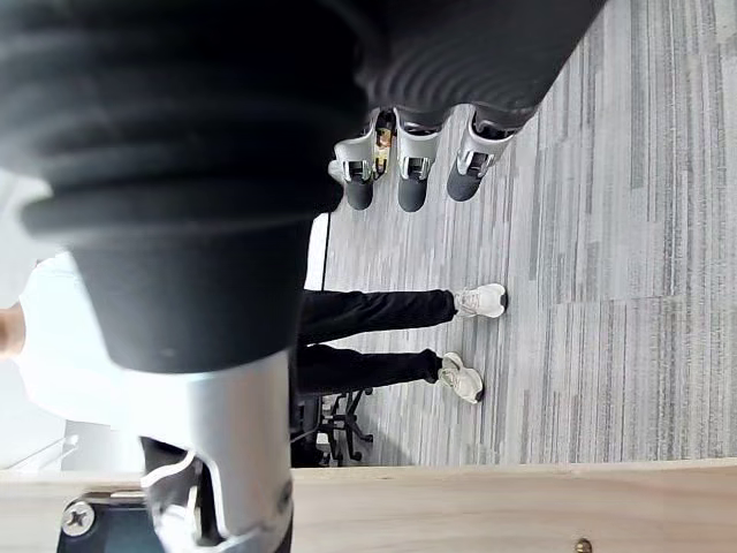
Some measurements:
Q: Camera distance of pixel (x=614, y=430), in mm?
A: ~781 mm.
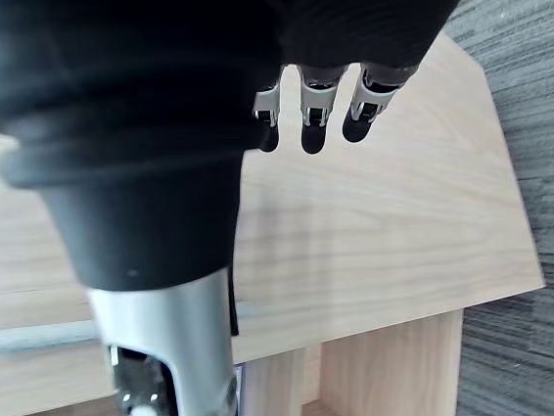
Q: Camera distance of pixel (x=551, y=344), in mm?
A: ~518 mm.
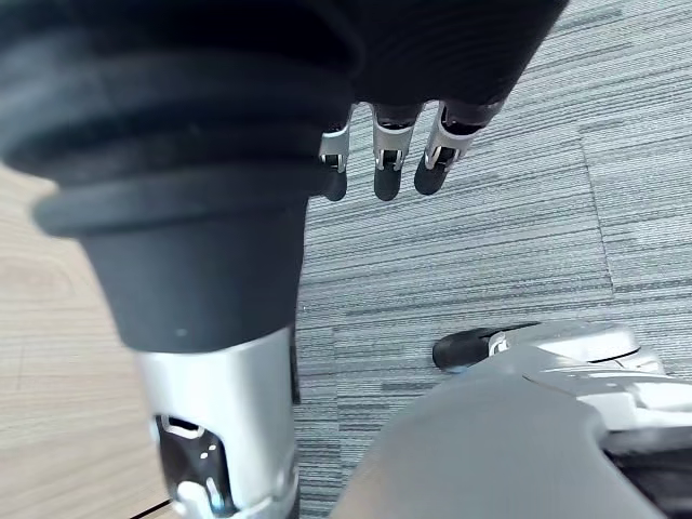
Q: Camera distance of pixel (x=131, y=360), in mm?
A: ~359 mm.
